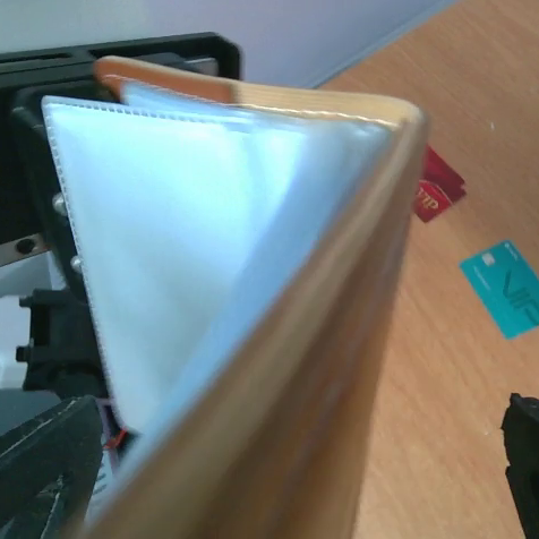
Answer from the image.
**If this image were rotated 180 degrees, which side of the gripper would the teal card at (513,294) be on, left or right? Format: JSON**
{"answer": "left"}

**On a slide of this picture viewed from its reverse side, which way from the small taupe wallet at (239,210) is the teal card at (513,294), left or right? Format: JSON**
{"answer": "left"}

**Would the teal card at (513,294) take up more of the picture if it were relocated to the small taupe wallet at (239,210)'s position? Format: JSON**
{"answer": "yes"}

